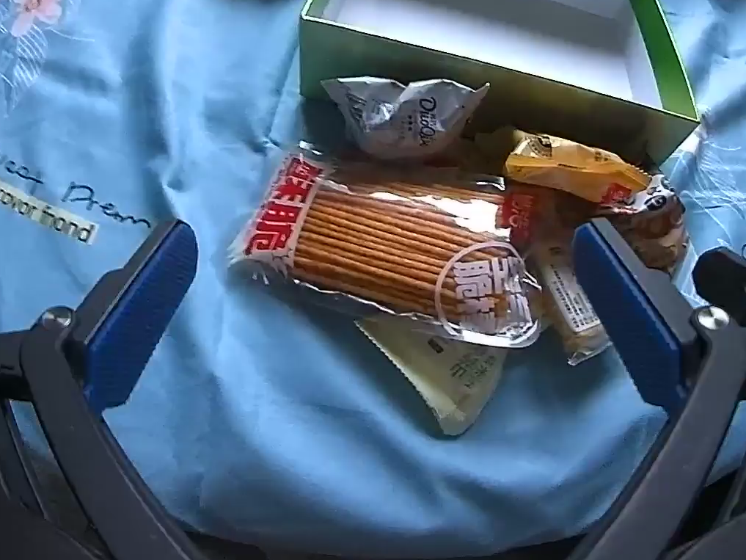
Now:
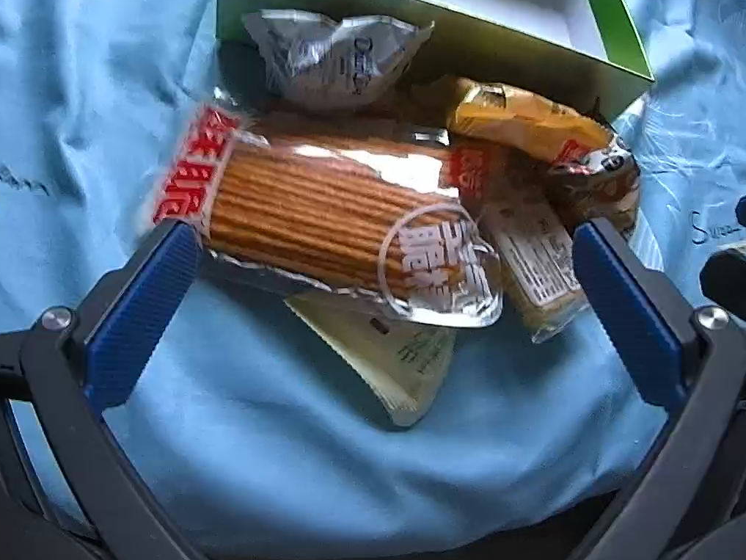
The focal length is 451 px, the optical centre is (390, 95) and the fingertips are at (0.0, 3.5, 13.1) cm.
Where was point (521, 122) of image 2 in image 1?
[566, 170]
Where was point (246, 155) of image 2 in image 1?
[327, 198]
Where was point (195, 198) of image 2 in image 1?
[282, 235]
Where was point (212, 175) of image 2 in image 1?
[297, 215]
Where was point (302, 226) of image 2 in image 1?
[372, 259]
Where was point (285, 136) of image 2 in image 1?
[361, 182]
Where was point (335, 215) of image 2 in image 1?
[401, 250]
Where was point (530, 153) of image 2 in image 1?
[578, 195]
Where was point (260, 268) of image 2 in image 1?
[335, 293]
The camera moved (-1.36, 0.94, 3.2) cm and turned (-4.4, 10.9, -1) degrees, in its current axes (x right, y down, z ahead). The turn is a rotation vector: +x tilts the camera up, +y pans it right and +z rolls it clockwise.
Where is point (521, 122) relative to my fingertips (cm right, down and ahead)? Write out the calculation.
Same point in image 1: (566, 170)
Lens distortion: too large to triangulate
Depth ~ 20.2 cm
Right of the camera ~ 6.1 cm
Down from the camera ~ 1.3 cm
From the fingertips = (right, down, depth) - fingertips = (6.1, 1.3, 20.2) - (0.0, 3.5, 13.1) = (6.1, -2.2, 7.1) cm
Between the fingers? no
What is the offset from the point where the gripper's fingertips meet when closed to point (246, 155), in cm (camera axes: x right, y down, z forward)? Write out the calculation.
Same point in image 1: (327, 198)
Lens distortion: too large to triangulate
Depth ~ 19.5 cm
Right of the camera ~ -6.5 cm
Down from the camera ~ 2.7 cm
From the fingertips = (right, down, depth) - fingertips = (-6.5, 2.7, 19.5) - (0.0, 3.5, 13.1) = (-6.5, -0.8, 6.4) cm
Between the fingers? no
